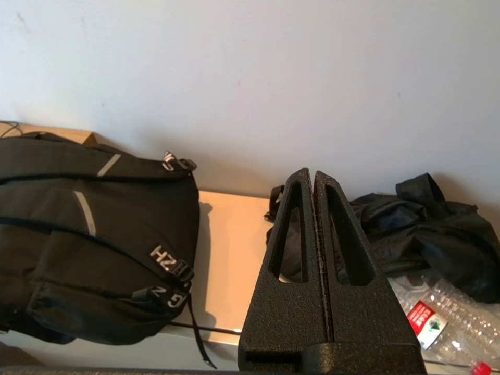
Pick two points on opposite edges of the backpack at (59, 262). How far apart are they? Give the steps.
Real size ≈ 31.2 cm
Opposite edges: (45, 341), (82, 143)
Size in pixels = √((82 − 45)² + (341 − 143)²) = 201 px
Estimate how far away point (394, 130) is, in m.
0.65
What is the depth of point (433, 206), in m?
0.66
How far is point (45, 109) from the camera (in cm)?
71.1
